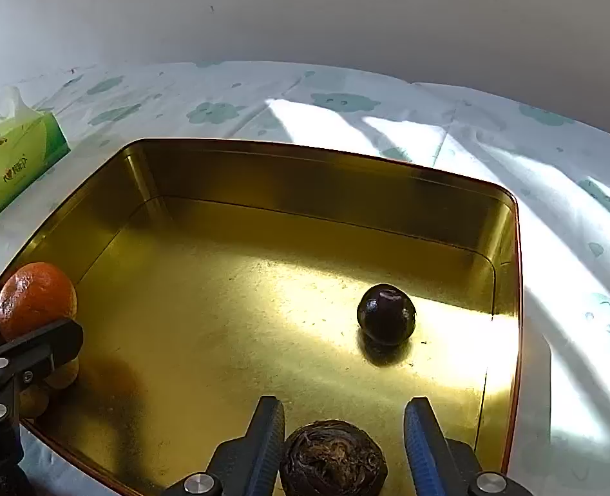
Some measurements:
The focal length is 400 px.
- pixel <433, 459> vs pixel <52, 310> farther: Pixel <52, 310>.
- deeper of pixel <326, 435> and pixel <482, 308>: Pixel <482, 308>.
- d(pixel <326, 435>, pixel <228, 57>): 666 millimetres.
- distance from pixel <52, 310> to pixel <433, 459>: 156 millimetres.
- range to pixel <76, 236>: 218 millimetres.
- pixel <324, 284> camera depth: 204 millimetres.
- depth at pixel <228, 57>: 635 millimetres.
